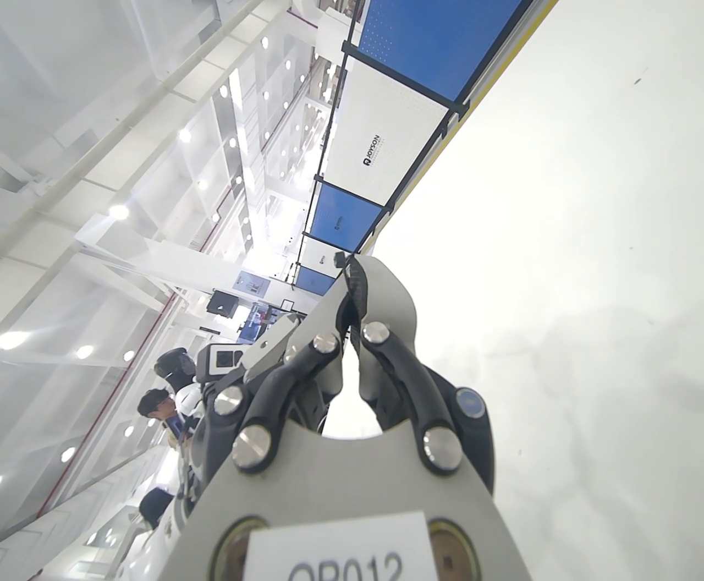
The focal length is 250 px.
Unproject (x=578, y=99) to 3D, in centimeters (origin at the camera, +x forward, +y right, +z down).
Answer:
(19.6, 16.8, -13.8)

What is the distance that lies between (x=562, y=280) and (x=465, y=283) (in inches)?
3.98

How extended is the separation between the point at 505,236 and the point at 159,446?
7.08m

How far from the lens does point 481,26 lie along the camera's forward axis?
1427mm

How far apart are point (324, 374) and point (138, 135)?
180.00 inches

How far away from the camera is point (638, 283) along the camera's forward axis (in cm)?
12.1

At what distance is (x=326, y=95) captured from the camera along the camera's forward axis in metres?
5.77

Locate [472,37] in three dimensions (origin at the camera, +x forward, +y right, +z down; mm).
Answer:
(1478, 629, -1419)

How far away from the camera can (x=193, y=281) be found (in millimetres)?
3613

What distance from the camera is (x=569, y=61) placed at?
0.722ft

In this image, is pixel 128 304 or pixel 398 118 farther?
pixel 128 304

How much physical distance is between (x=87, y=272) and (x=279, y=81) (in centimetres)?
478.5

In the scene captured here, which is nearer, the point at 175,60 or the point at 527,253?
the point at 527,253

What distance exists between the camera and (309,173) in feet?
19.31

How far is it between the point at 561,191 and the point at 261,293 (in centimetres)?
408.0

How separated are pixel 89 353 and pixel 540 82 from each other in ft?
19.46

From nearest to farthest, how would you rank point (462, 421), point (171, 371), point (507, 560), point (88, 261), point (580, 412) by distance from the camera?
point (507, 560), point (462, 421), point (580, 412), point (171, 371), point (88, 261)

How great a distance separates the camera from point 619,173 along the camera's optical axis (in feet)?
0.48

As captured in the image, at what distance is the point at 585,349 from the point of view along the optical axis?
13.2 cm

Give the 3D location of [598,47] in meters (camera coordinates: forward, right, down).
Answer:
(0.195, 0.183, -0.180)

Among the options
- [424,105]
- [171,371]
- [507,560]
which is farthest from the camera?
[424,105]

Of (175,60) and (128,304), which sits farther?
(128,304)

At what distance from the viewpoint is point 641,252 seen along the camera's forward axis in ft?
0.41
